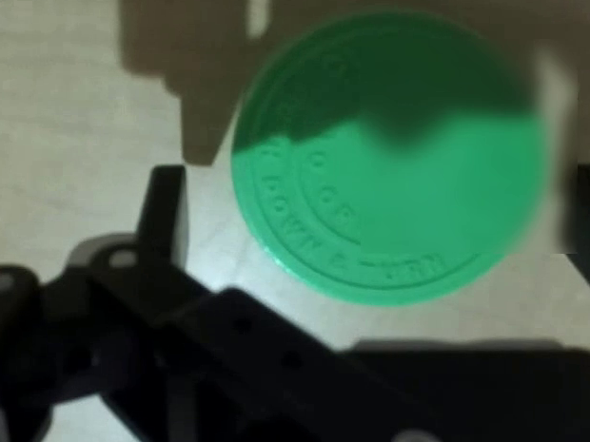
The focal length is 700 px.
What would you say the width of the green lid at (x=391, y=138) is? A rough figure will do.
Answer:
0.07 meters.
